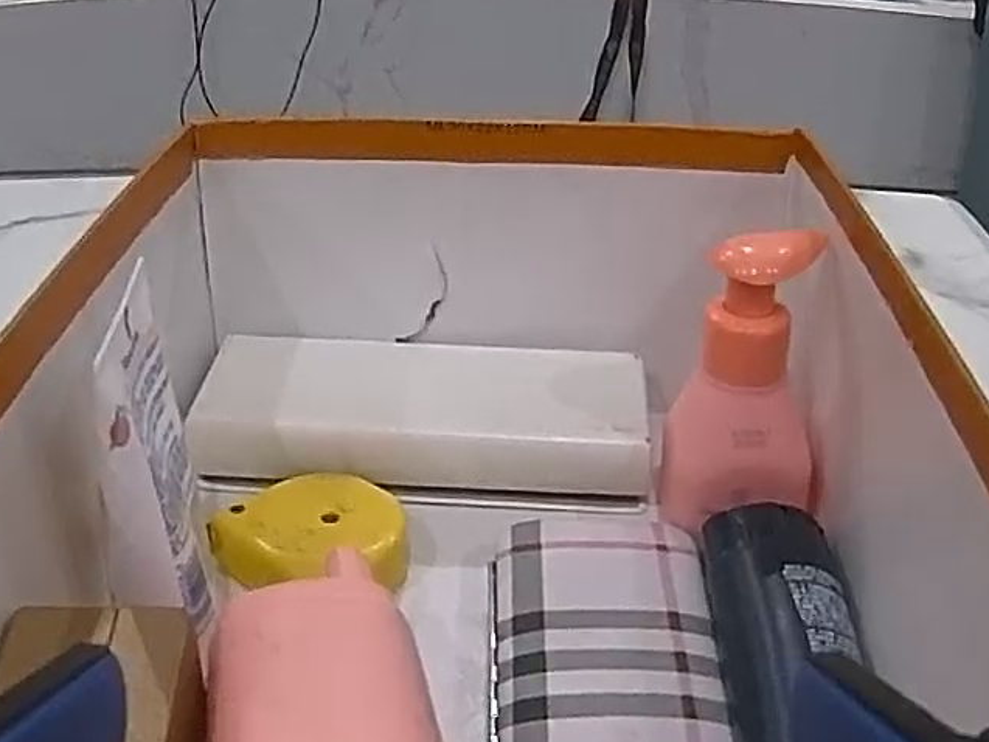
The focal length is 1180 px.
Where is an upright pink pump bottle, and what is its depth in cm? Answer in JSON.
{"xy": [746, 396], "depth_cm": 31.3}
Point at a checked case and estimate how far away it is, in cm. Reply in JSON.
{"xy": [610, 637], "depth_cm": 28.8}
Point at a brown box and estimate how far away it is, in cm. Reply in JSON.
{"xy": [162, 714], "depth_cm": 21.8}
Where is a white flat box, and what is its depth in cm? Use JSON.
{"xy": [418, 396], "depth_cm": 38.7}
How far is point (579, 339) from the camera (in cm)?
40.8
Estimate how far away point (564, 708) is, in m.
0.265
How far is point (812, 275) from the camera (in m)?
0.329
